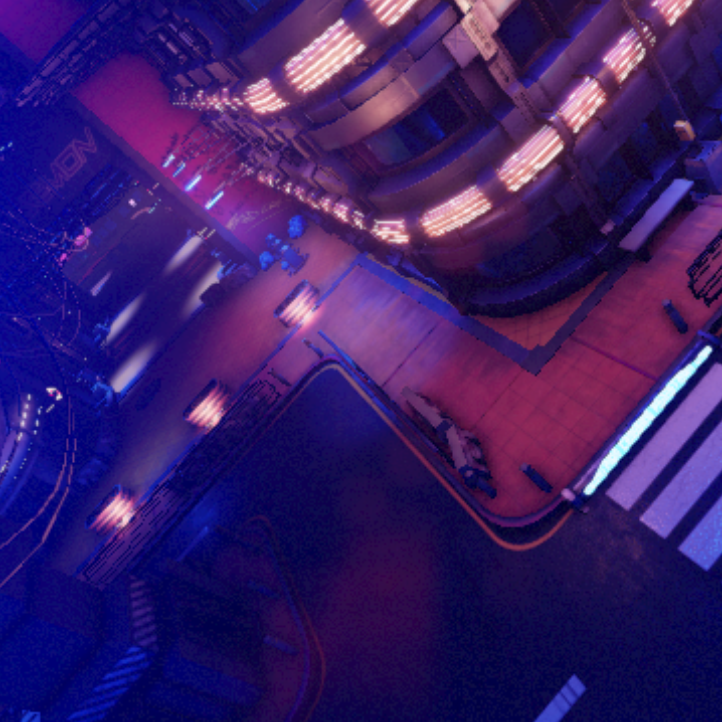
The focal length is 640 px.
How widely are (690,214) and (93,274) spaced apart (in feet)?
251

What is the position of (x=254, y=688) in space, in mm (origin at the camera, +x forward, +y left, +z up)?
(16939, 2601, -8329)

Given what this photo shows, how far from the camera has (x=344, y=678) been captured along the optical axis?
1574cm

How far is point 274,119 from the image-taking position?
20.1 m

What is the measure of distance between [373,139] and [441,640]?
40.2 feet

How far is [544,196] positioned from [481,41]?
163 inches

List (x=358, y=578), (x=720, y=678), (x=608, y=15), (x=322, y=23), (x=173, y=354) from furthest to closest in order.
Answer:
(x=173, y=354) > (x=358, y=578) > (x=608, y=15) > (x=322, y=23) > (x=720, y=678)

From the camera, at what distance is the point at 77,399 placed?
41921mm

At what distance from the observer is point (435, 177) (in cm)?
1579

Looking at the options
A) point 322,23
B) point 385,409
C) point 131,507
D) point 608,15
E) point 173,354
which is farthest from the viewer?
point 173,354

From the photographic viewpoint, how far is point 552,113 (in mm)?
14404

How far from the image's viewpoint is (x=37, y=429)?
3677 cm

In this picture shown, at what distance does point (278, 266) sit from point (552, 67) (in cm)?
2359

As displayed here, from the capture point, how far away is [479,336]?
773 inches

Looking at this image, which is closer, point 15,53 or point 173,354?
point 15,53

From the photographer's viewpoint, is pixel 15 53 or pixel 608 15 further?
pixel 15 53

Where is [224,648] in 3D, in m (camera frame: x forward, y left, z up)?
(17.70, 3.50, -7.60)

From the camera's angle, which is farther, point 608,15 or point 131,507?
point 131,507

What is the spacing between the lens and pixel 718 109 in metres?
16.8

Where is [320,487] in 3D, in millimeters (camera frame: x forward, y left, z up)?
(21238, 1185, -4097)

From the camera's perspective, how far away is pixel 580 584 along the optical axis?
41.7 feet

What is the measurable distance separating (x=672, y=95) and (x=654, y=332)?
19.4 feet

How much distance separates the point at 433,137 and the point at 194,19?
6.17 m
